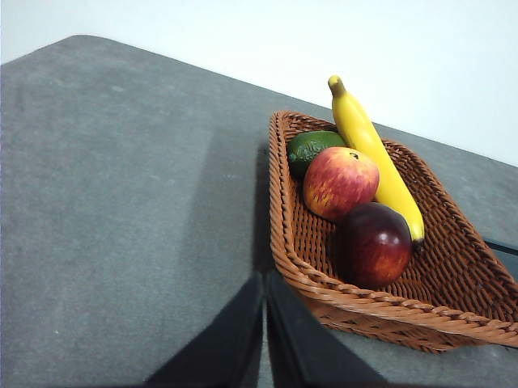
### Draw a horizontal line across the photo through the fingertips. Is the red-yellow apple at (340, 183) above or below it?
above

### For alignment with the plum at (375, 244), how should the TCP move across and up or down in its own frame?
right by 8.1 centimetres, then down by 5.9 centimetres

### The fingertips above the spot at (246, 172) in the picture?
no

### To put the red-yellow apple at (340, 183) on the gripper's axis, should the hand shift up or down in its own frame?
down

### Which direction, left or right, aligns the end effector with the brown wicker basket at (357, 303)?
right

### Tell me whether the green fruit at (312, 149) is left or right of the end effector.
right

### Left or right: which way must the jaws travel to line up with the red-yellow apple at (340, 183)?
right

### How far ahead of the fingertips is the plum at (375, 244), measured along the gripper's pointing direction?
13.6 centimetres

